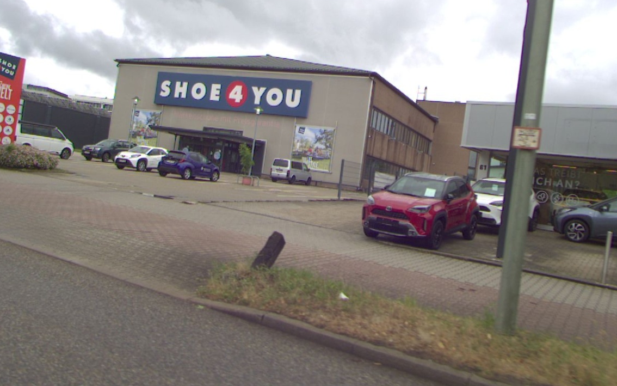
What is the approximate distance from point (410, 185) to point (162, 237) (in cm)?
700

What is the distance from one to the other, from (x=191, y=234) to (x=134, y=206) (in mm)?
3763

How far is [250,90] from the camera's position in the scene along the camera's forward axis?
51604 millimetres

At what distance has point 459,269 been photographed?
971 centimetres

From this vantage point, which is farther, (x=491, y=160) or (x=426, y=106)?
(x=426, y=106)

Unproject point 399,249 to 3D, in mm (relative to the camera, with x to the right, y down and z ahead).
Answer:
(1926, 1135, 11414)

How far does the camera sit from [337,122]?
4794cm

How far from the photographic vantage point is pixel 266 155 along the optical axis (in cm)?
5093

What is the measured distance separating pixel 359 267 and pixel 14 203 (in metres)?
7.32

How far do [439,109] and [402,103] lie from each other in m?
16.2

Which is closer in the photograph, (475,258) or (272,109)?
(475,258)

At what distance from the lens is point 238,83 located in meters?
52.2

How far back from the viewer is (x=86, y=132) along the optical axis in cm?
6841

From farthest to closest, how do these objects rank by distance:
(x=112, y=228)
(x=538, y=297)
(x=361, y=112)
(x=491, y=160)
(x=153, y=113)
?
(x=153, y=113), (x=361, y=112), (x=491, y=160), (x=112, y=228), (x=538, y=297)

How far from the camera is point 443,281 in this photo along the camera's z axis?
8440 mm

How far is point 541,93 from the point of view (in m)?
4.99

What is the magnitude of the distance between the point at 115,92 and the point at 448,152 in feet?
135

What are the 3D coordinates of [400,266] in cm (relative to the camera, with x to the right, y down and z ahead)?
(161, 123, 942)

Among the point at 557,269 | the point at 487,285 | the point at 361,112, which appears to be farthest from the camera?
the point at 361,112

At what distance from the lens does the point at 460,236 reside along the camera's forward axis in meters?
14.4

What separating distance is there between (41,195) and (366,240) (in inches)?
313

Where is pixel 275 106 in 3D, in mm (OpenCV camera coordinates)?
(-3096, -7824, 50345)

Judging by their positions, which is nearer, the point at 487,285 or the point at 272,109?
the point at 487,285
